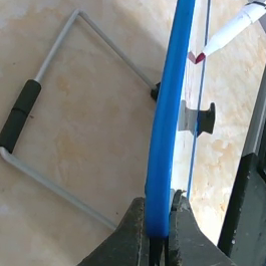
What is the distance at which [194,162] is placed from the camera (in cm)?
38.8

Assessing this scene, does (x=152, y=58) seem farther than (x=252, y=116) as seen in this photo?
No

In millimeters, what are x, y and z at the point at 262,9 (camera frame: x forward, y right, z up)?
(200, 66, 63)

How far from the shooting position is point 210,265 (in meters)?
0.080

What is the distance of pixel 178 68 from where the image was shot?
0.110 metres

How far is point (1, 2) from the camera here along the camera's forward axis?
27.2 cm

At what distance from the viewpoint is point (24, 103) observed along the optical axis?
25.1 centimetres

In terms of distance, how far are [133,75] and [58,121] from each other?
11.0 cm

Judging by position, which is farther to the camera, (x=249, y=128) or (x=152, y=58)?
(x=249, y=128)

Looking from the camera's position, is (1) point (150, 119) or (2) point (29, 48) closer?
(2) point (29, 48)

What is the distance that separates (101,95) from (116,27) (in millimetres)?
83

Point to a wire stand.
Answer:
[19, 115]

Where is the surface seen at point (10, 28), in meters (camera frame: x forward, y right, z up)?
(0.270, -0.081, 0.069)

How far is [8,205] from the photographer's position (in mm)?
223

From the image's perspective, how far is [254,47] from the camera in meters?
0.658

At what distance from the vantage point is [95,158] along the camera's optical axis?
0.287m

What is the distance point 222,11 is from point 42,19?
0.376 meters

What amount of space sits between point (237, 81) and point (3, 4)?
36.0cm
